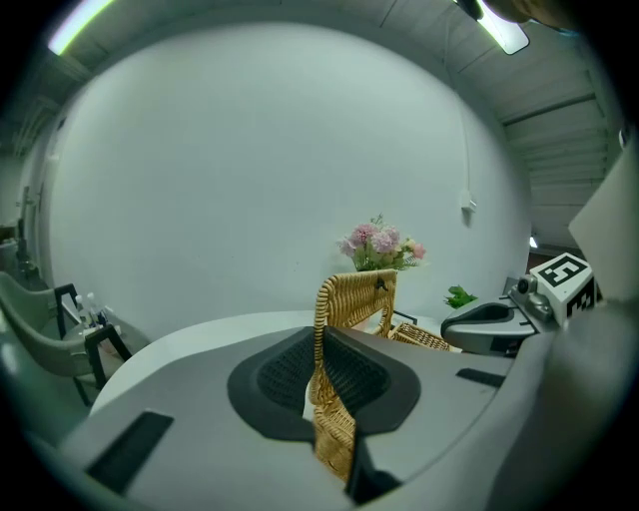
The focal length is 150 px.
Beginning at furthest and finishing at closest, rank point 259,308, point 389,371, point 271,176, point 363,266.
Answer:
point 259,308
point 271,176
point 363,266
point 389,371

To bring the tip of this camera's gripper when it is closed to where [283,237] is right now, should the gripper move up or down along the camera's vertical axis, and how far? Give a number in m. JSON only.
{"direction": "up", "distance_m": 0.110}

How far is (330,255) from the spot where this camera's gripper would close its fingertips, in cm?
39.9

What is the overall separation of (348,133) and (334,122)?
0.212ft

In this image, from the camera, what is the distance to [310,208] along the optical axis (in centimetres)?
47.0

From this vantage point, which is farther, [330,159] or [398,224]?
[398,224]

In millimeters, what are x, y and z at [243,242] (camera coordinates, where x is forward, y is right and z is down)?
(450, -242, -40)

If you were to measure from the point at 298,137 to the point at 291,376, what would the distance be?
23.10 inches

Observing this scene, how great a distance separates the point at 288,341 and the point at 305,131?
1.920 feet

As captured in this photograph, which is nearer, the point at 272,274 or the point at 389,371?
the point at 389,371

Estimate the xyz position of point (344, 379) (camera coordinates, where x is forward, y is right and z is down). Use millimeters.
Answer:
(79, 16, 79)

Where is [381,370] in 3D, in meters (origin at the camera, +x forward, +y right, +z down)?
(0.055, 0.028, 0.052)

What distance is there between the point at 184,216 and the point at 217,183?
16.2cm

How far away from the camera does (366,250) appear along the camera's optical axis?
1.101ft

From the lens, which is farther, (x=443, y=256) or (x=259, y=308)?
(x=443, y=256)

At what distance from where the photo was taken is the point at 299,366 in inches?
3.30

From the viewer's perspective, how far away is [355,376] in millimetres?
71

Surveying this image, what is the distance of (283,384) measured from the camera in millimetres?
67

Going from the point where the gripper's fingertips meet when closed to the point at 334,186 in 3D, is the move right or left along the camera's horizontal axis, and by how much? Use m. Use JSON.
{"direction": "right", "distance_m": 0.044}

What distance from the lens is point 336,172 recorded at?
0.466 m

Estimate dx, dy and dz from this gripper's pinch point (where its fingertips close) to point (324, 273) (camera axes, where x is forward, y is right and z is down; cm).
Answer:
(40.0, 1.1, 1.3)

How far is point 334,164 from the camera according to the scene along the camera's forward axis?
18.13 inches

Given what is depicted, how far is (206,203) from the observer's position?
16.17 inches

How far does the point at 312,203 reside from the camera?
0.469 meters

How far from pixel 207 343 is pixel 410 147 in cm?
91.3

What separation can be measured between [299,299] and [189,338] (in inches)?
13.43

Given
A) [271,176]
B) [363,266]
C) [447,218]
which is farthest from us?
[447,218]
